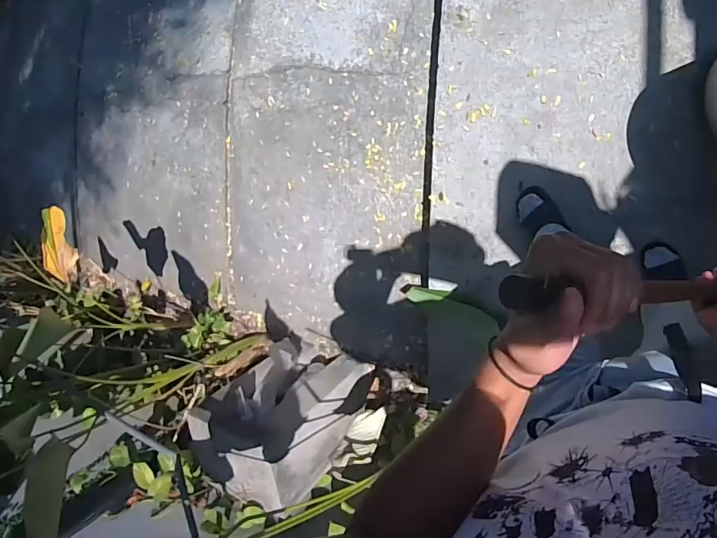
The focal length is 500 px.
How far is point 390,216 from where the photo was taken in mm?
1789

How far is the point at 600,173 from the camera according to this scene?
126.2cm

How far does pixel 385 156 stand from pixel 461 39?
0.506m

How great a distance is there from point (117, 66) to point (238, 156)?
100.6cm

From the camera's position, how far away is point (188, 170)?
2.223 metres

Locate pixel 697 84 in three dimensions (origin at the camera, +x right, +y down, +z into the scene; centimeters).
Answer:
(91.2, -50.2, 107.2)

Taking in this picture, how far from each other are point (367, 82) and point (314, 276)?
77.9 centimetres

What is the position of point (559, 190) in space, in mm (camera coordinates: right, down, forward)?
(569, -220, 1329)

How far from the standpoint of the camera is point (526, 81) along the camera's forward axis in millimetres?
1311

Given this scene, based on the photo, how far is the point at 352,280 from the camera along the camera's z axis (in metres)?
1.961

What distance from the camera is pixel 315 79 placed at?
1813mm

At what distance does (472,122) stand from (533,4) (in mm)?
400

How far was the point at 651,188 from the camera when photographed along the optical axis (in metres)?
1.192

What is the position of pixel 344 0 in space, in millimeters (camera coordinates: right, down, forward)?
(-101, -984, 1697)

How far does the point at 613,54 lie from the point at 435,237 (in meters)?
0.774

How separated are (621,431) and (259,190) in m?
1.876

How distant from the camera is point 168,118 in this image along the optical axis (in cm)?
225.1

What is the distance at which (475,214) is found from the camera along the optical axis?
1452 millimetres
